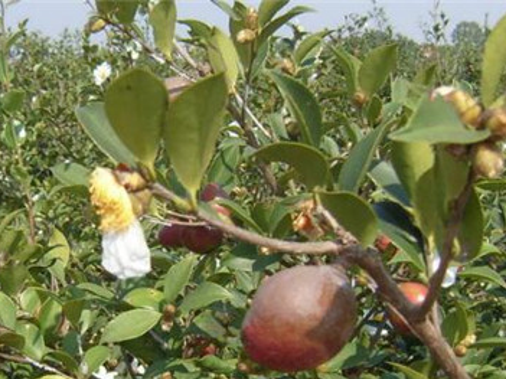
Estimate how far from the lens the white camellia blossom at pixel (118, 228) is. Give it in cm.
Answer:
51.9 cm
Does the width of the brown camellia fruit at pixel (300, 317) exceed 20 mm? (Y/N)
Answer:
Y
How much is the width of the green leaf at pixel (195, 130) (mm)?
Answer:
21 mm
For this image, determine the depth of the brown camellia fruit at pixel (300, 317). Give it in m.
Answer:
0.515 m
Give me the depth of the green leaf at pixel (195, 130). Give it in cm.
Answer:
50.2 cm
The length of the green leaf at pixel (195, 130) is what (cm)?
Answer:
4.7 cm
